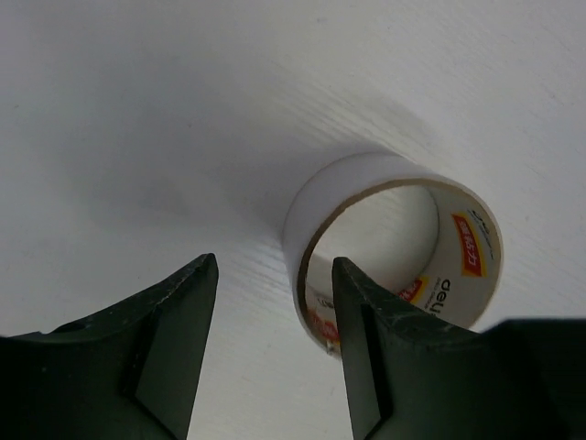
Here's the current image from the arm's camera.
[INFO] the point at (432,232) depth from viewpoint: 18.5 cm
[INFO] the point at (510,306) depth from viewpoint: 20.8 cm
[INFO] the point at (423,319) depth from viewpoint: 8.1 cm
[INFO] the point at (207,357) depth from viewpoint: 20.0 cm
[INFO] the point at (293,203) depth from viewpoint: 17.3 cm
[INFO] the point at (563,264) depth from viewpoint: 20.2 cm
